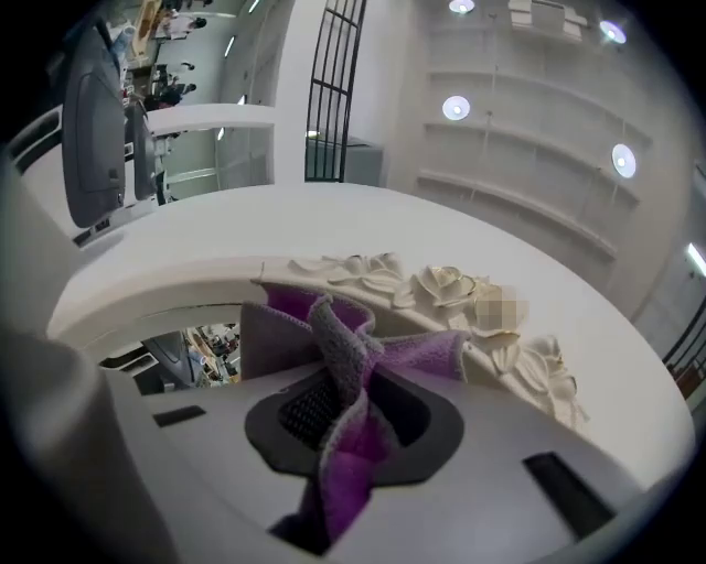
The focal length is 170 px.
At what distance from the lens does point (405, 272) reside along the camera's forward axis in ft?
0.498

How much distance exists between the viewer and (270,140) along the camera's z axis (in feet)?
5.288

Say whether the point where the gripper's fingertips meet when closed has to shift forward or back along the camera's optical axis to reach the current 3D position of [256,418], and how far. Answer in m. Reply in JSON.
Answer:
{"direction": "back", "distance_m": 0.064}

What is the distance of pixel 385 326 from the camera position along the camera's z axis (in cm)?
13.3

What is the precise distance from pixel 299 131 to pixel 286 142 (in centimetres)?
24.6

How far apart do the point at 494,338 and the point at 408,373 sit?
0.076 meters

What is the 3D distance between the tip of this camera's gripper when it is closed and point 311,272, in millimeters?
84

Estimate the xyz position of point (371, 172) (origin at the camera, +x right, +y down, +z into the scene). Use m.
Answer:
(0.336, -2.460, 3.438)

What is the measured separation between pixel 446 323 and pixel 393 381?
0.072 metres

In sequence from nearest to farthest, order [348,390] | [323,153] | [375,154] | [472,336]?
[348,390], [472,336], [323,153], [375,154]

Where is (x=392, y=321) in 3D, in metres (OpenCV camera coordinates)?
(0.029, 0.033, 0.130)

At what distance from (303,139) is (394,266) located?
257.5 centimetres

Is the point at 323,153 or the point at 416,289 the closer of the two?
the point at 416,289

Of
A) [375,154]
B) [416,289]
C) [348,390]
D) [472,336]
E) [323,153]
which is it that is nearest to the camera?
[348,390]

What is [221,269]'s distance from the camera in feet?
0.480

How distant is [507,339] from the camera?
0.093 metres

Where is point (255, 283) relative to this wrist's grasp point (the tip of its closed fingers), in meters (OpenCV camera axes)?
(-0.089, -0.049, 0.039)

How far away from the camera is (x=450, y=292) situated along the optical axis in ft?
0.412

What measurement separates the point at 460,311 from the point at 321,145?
3142 millimetres

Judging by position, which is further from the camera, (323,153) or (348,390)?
(323,153)

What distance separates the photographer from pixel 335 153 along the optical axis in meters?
2.478

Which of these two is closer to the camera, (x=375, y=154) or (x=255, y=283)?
(x=255, y=283)

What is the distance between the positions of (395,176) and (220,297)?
4.180 metres

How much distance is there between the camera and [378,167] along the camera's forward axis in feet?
10.853

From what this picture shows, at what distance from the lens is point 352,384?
0.077 m

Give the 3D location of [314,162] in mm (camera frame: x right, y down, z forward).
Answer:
(-658, -1858, 2291)

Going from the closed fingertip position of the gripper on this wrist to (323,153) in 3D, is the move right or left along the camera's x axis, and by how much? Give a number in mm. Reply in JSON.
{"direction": "left", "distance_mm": 528}
